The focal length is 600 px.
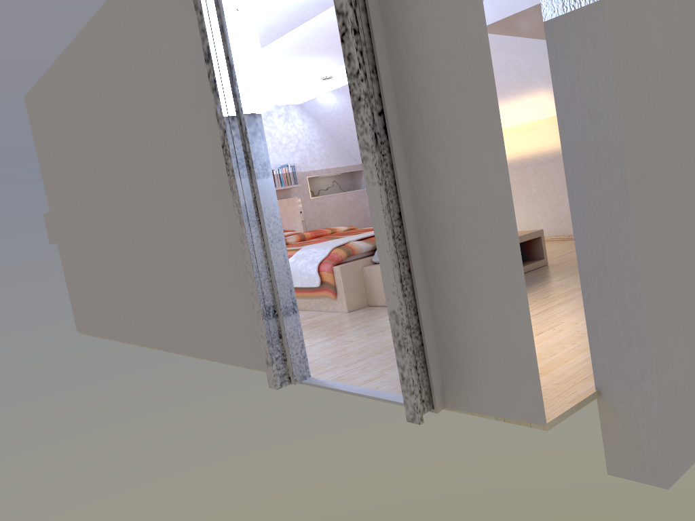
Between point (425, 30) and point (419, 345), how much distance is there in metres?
1.11

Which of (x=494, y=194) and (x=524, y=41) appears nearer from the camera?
(x=494, y=194)

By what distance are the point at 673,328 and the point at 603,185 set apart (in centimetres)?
58

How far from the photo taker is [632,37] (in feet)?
6.57

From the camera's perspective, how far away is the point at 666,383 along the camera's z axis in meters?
2.07

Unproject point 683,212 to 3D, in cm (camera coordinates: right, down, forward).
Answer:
(123, -18, 221)

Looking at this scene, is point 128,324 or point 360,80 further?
point 128,324

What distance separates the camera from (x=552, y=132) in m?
6.34

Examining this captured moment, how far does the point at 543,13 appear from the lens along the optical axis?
2.05 m

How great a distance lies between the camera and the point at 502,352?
6.65 ft

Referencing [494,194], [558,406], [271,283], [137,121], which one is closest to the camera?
[494,194]

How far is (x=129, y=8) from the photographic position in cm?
371

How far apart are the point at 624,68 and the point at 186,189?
2500 mm

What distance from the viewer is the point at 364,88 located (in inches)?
80.6

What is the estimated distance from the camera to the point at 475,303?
208 centimetres

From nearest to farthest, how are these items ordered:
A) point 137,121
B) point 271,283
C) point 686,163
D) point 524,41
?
point 686,163
point 271,283
point 137,121
point 524,41

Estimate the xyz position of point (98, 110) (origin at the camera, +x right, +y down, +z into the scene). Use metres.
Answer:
(-1.85, -1.11, 4.47)

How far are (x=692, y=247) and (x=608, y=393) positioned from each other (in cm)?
64

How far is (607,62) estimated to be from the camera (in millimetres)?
1923

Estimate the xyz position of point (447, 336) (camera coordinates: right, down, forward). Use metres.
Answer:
(0.37, 0.28, 2.21)

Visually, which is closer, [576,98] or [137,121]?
[576,98]

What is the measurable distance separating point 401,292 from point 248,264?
1.00m

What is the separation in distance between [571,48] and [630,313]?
91cm
